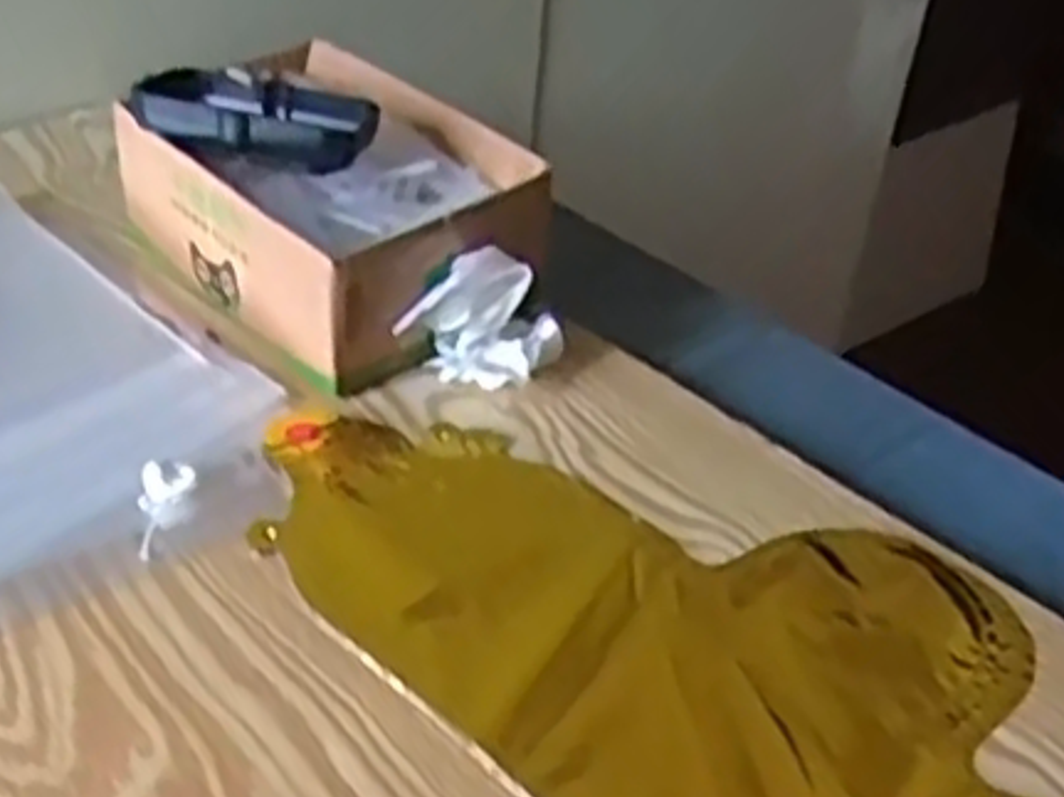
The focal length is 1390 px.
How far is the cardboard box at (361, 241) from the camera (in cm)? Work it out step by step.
Opposite edges: (113, 119), (422, 343)
True size ≈ 17.8 cm
Apparent size = √((422 - 113)² + (343 - 119)²) = 382 px
Distance from the camera = focal length × true size / apparent size = 1390 × 17.8 / 382 = 64.8 cm
